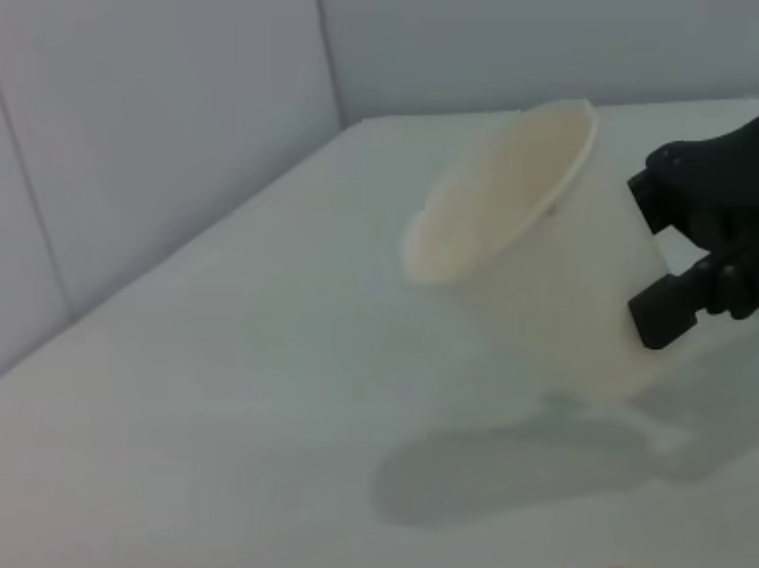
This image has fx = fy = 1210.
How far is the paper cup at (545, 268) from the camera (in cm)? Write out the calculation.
Real span ~ 6.8 cm
Endpoints: (464, 306), (644, 223)
Span in pixels = sqrt((644 - 464)**2 + (306 - 223)**2) = 198 px
Depth = focal length * real span / span in pixels = 1210 * 6.8 / 198 = 41.6 cm
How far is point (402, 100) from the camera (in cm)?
91.9
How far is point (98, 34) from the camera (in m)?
0.65
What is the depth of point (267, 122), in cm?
82.6
